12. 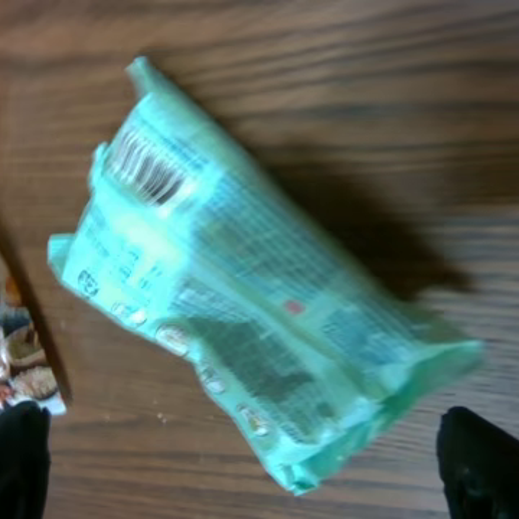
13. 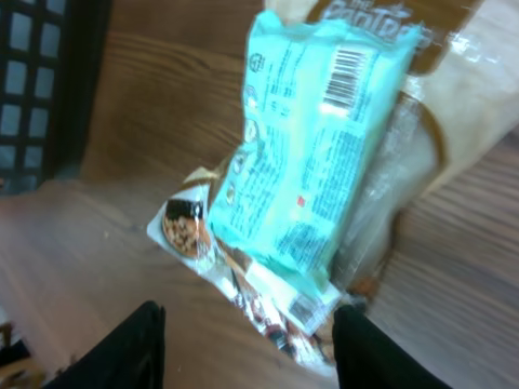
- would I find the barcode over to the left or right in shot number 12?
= left
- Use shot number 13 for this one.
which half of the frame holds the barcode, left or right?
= right
